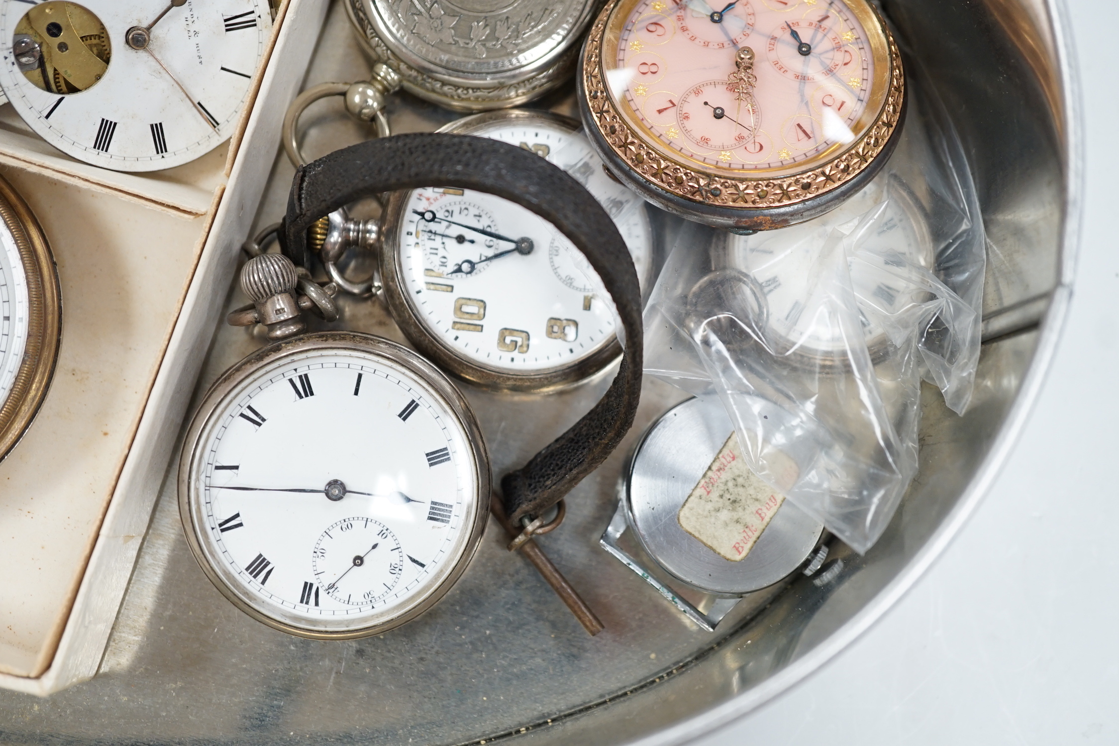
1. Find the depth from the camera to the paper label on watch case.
22cm
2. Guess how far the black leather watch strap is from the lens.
19cm
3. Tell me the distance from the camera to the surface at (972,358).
22cm
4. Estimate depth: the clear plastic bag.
22cm
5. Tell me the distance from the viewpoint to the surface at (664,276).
22cm
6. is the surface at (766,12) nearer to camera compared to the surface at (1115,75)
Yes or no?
yes
